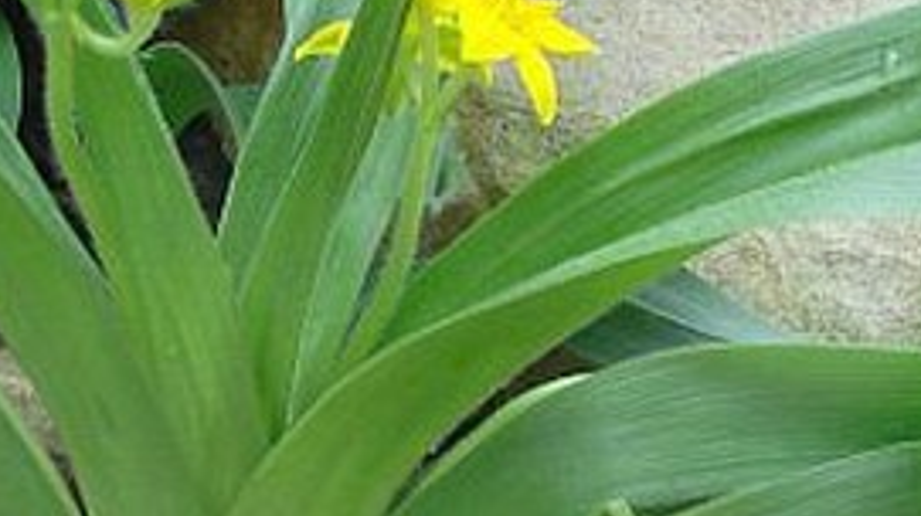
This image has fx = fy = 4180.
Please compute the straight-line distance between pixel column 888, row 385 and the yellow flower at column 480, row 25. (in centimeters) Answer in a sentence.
Measured point to point, pixel column 888, row 385 and the yellow flower at column 480, row 25 are 16.1 centimeters apart.
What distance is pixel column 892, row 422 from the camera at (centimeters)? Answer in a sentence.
From the viewpoint of this photo, pixel column 892, row 422 is 121.5 centimeters away.
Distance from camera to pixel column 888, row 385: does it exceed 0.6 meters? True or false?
True
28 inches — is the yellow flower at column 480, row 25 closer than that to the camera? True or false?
False
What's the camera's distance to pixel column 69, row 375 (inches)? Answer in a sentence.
The estimated depth of pixel column 69, row 375 from the camera is 48.7 inches.
